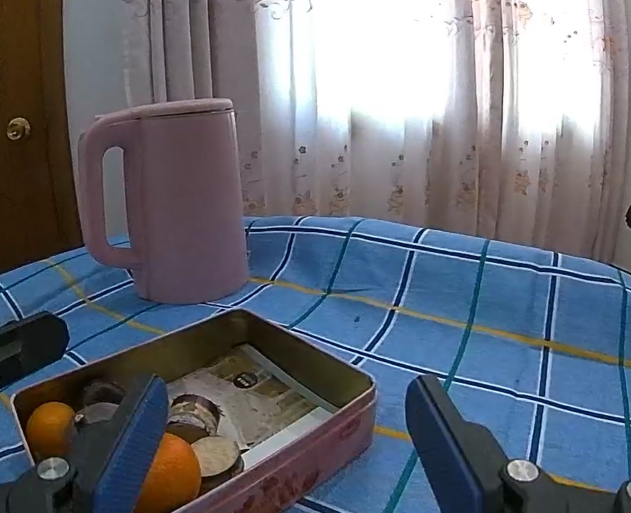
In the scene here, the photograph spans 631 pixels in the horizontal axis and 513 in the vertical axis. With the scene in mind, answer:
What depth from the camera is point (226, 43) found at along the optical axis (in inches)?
38.70

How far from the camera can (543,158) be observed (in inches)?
64.91

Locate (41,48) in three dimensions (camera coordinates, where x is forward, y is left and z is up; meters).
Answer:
(0.850, 0.672, 0.528)

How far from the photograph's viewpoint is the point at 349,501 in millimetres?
223

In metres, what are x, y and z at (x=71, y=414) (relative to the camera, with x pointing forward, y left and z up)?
(0.243, 0.159, -0.104)

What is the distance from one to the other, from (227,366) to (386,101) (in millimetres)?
1102

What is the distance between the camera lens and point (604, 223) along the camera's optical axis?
79.22 inches

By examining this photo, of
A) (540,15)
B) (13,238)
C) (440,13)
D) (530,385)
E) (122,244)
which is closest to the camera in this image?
(530,385)

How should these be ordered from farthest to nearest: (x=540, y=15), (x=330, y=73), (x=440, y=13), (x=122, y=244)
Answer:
(x=540, y=15) → (x=440, y=13) → (x=330, y=73) → (x=122, y=244)

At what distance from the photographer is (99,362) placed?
275mm

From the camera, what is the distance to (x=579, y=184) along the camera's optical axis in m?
1.801

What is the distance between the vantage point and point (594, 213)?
6.257ft

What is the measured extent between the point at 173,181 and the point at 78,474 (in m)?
0.391

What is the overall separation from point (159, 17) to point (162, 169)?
0.675 m

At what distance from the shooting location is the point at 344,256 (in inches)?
19.44

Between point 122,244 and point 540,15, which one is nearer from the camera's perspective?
point 122,244

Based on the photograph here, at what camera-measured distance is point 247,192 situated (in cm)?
111.6

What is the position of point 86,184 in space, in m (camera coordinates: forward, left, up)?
(0.389, 0.226, 0.073)

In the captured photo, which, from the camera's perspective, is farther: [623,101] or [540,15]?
[623,101]

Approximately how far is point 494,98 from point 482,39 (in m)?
0.217

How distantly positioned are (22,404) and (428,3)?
1456 mm

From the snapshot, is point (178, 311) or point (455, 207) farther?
point (455, 207)

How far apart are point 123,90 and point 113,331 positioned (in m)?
0.699
